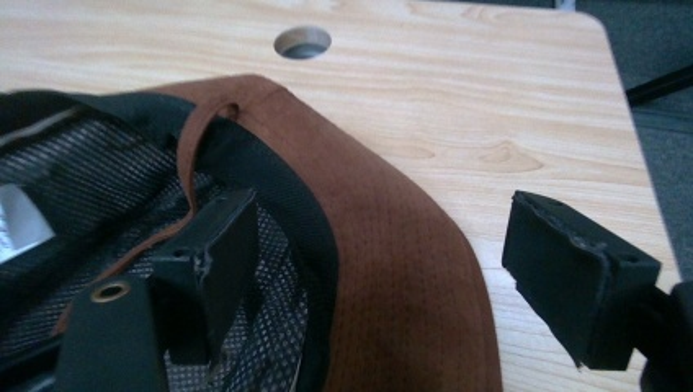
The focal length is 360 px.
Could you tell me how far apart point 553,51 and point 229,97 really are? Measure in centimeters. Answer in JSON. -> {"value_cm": 26.6}
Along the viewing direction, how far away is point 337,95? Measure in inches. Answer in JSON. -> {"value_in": 10.6}
